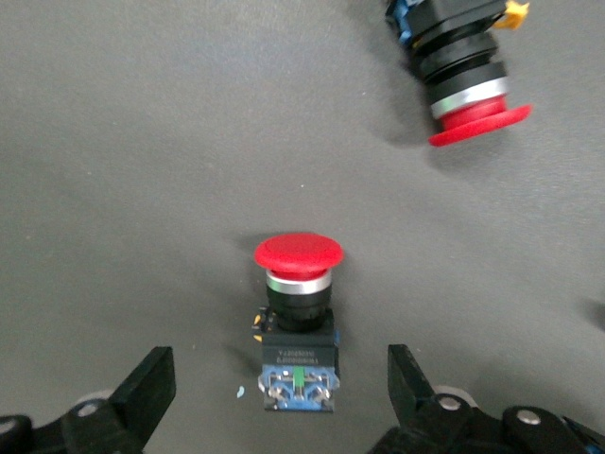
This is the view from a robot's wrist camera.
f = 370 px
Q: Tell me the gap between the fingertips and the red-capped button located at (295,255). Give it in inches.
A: roughly 2.1 inches
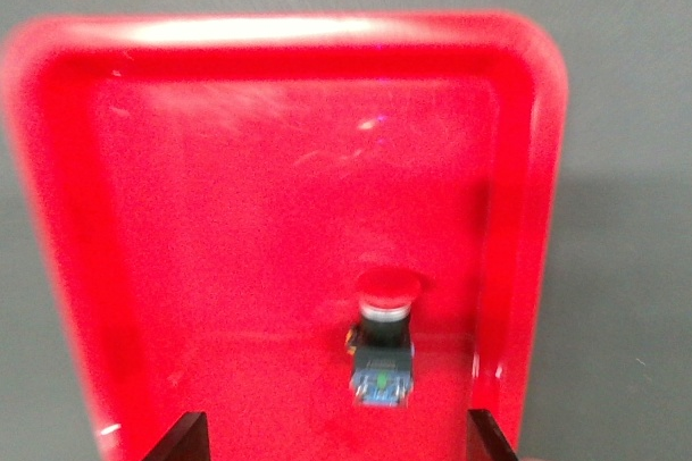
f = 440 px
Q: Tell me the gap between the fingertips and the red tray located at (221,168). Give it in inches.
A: roughly 6.4 inches
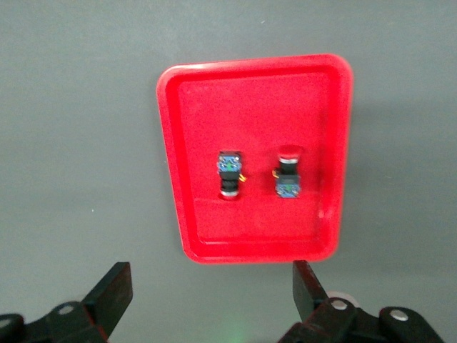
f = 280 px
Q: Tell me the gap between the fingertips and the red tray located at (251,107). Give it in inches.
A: roughly 11.9 inches
